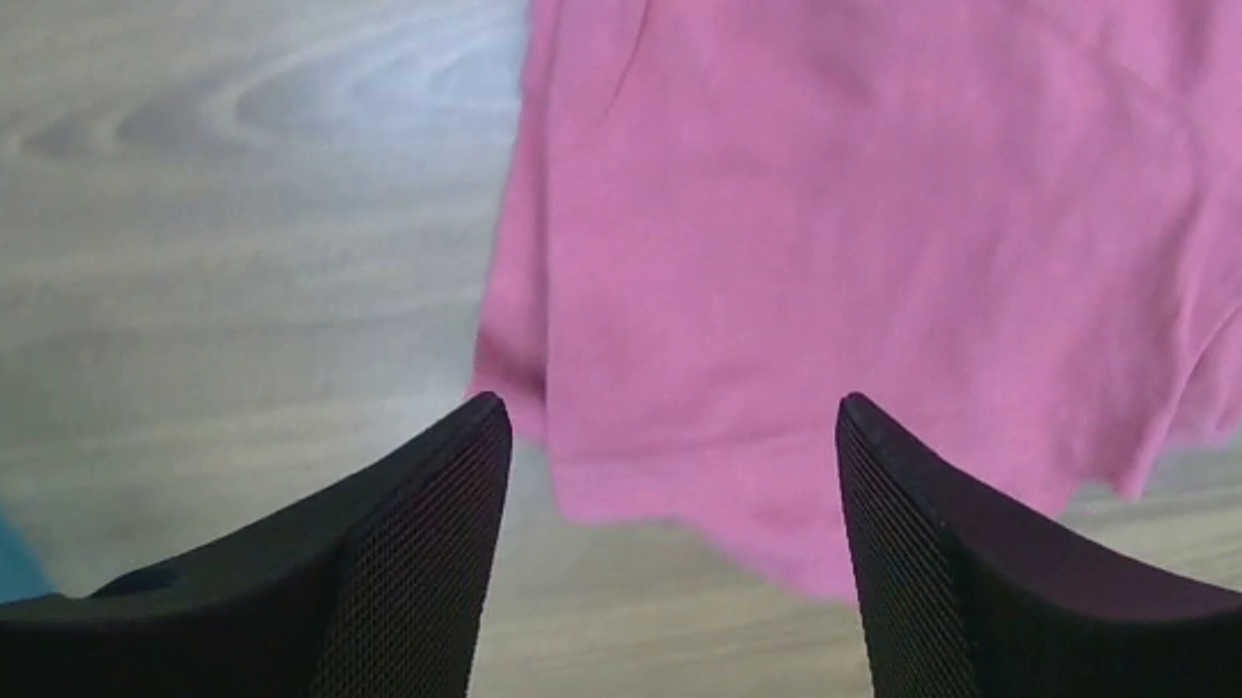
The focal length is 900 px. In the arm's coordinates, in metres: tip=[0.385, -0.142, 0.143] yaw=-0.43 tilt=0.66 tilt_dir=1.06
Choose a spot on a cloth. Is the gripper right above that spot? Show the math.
Cloth: pixel (966, 67)
Going straight down, the gripper lands at: (661, 274)
Gap right in the image ≈ 0.090 m
Gap up in the image ≈ 0.060 m
Image right, in the arm's axes = (cos(yaw), sin(yaw)) = (cos(-0.43), sin(-0.43)) = (0.909, -0.417)
Image up, in the arm's axes = (-sin(yaw), cos(yaw)) = (0.417, 0.909)
Move = gap right * image right + gap up * image up = 0.090 * (0.909, -0.417) + 0.060 * (0.417, 0.909) = (0.107, 0.017) m
Target = tip + move = (0.385, -0.142) + (0.107, 0.017) = (0.492, -0.125) m
Distance to move = sqrt(0.107^2 + 0.017^2) = 0.108 m
Lined up (within 0.02 m)? 0.108 >= 0.02, so no
